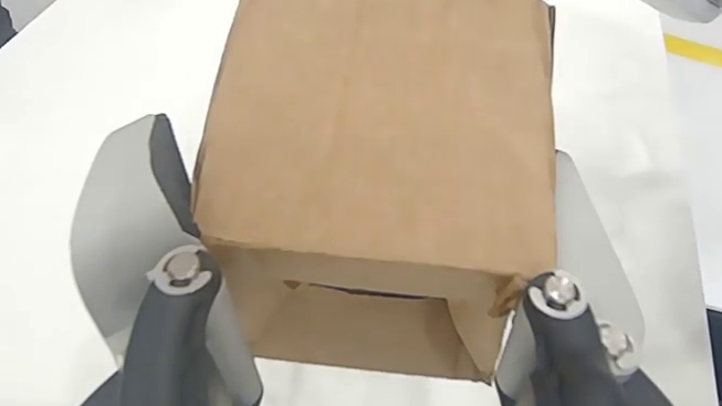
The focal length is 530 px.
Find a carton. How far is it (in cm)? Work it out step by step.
Position in the image: (378, 122)
Endpoints: (203, 131), (555, 210)
Size in the image = sqrt((555 - 203)^2 + (210 - 131)^2) = 361 px
Real size ≈ 7.2 cm
Distance from the camera = focal length * real size / size in the image = 530 * 7.2 / 361 = 10.6 cm
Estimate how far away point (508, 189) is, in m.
0.105
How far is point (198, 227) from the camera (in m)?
0.098
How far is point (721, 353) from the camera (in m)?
0.669
